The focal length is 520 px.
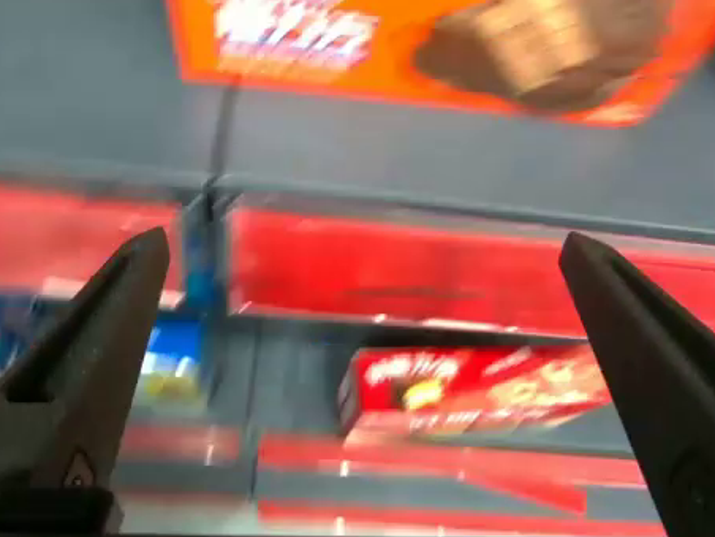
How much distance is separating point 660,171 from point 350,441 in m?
0.38

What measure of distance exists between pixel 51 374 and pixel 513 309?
0.502 ft

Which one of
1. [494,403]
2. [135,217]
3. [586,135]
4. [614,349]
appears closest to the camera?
[614,349]

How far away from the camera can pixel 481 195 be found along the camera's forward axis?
0.585 feet

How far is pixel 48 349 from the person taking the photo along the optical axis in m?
0.08

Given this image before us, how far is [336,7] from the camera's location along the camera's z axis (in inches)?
6.16

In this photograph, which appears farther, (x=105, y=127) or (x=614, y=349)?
(x=105, y=127)

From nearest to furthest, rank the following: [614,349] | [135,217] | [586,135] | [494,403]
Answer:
[614,349] < [135,217] < [586,135] < [494,403]

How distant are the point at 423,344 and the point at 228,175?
0.40 m

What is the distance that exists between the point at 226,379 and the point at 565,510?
0.35m

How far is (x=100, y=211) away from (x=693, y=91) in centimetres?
23.4

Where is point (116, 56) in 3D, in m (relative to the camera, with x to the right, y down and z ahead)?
(-0.089, -0.078, 0.183)

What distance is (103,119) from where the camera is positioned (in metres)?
0.17

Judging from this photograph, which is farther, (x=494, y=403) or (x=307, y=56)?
(x=494, y=403)

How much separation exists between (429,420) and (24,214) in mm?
362

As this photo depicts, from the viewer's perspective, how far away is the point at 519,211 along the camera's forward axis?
0.18 m

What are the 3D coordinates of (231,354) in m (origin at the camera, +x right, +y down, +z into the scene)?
(-0.128, 0.087, 0.522)

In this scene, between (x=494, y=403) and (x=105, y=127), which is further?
(x=494, y=403)

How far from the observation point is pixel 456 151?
0.605 ft

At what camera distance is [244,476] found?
18.87 inches

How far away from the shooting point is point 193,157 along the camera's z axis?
170 mm

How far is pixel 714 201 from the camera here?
0.633 feet

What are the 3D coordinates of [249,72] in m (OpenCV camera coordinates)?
(-0.038, -0.069, 0.179)
